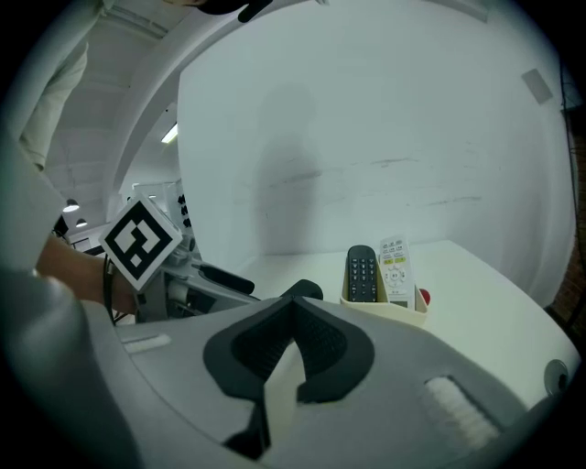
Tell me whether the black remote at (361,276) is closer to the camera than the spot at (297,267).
yes
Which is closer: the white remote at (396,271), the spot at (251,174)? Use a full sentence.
Measured from the camera, the closer of the white remote at (396,271) and the spot at (251,174) is the white remote at (396,271).
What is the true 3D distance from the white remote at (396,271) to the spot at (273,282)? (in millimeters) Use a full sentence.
The actual distance between the white remote at (396,271) and the spot at (273,282) is close to 304 millimeters.
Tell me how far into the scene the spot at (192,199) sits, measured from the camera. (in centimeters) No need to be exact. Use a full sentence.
The spot at (192,199) lies at roughly 64 centimeters from the camera.
